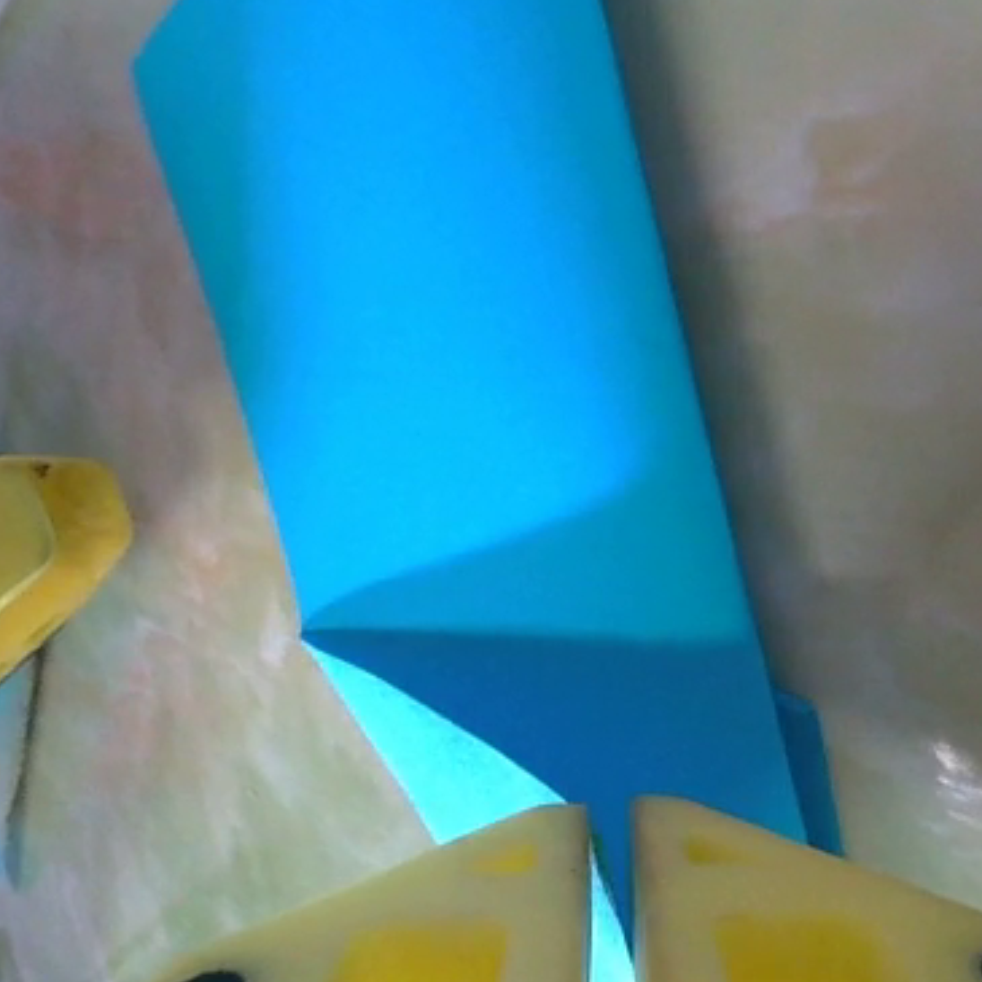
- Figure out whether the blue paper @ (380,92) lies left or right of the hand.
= left
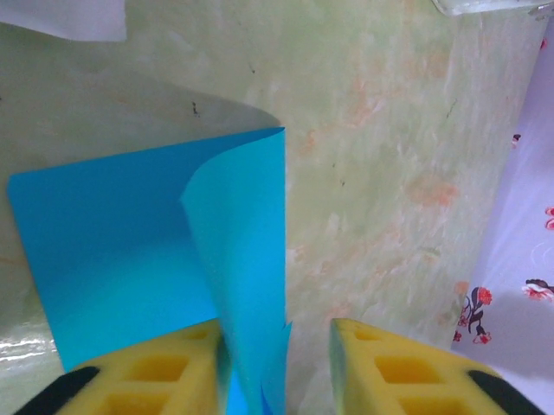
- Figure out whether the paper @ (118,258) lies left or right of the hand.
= left
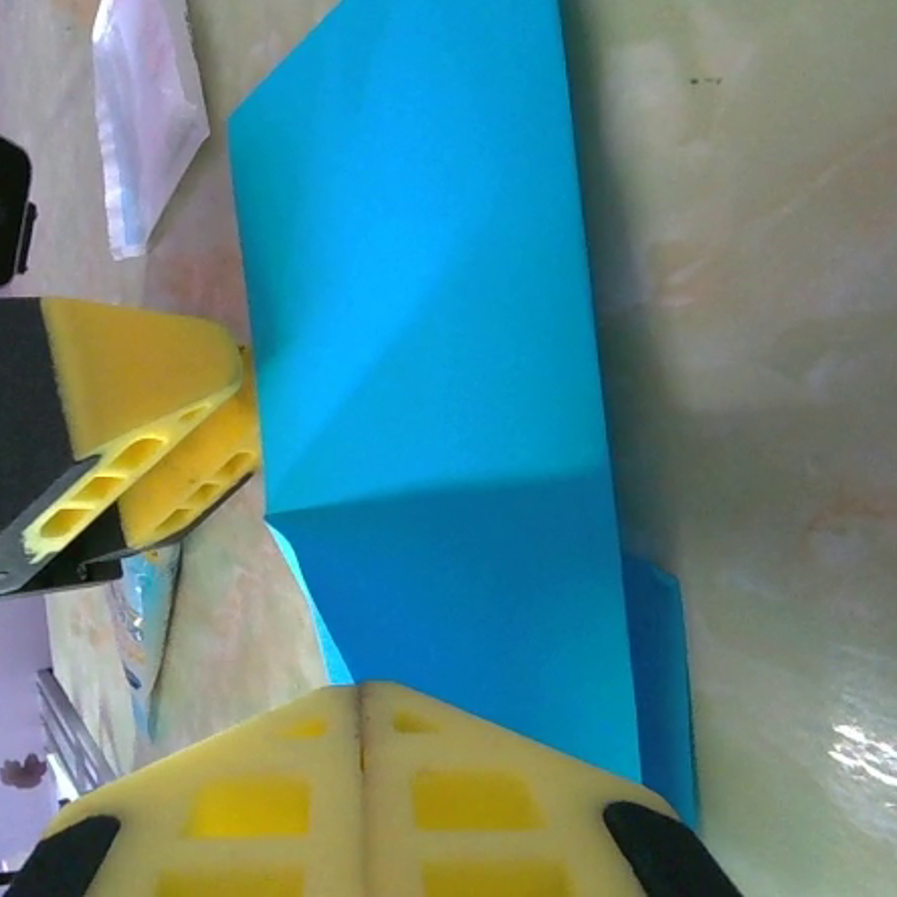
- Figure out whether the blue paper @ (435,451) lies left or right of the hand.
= right
